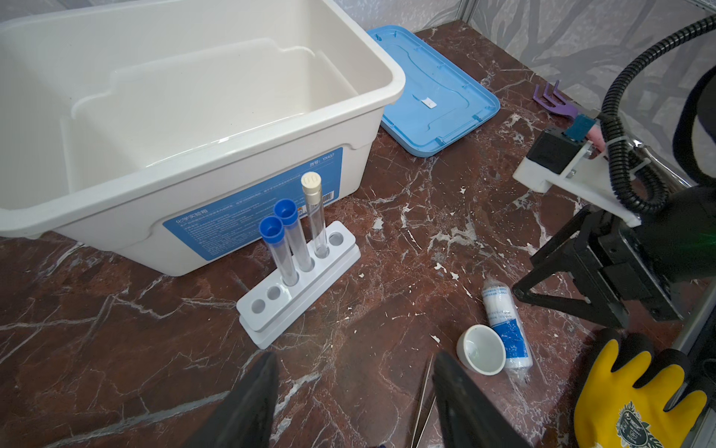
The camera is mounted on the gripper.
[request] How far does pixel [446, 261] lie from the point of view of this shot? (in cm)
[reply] approximately 35.0 cm
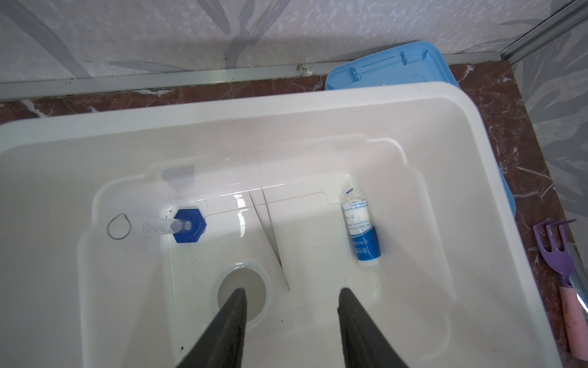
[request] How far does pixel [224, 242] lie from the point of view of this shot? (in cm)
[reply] approximately 27.1 cm
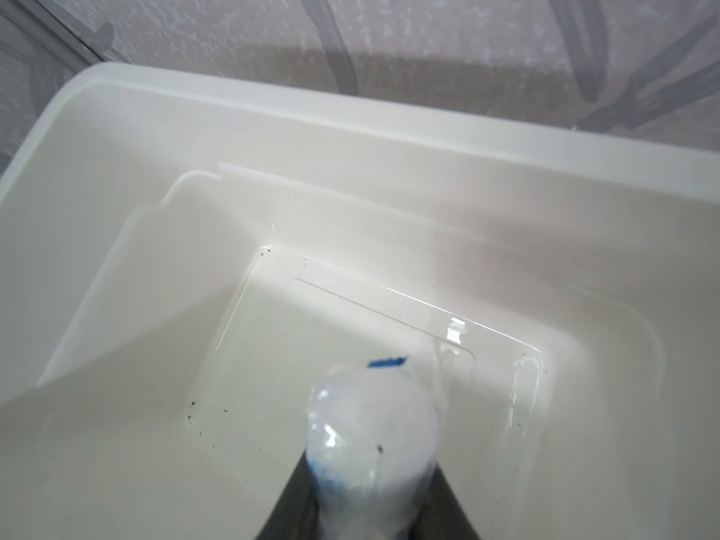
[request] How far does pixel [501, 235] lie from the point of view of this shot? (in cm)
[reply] approximately 12.0 cm
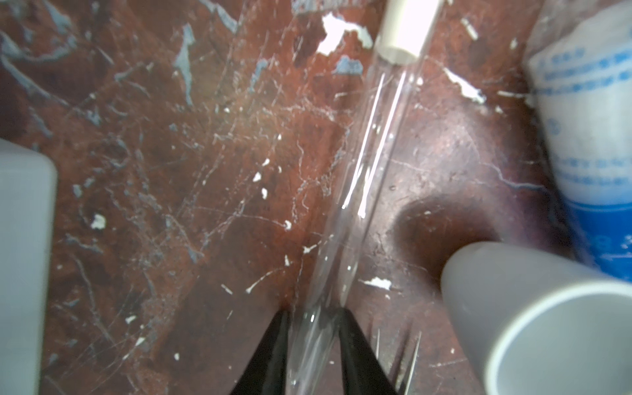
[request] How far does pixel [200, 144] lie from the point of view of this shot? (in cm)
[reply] approximately 7.9 cm
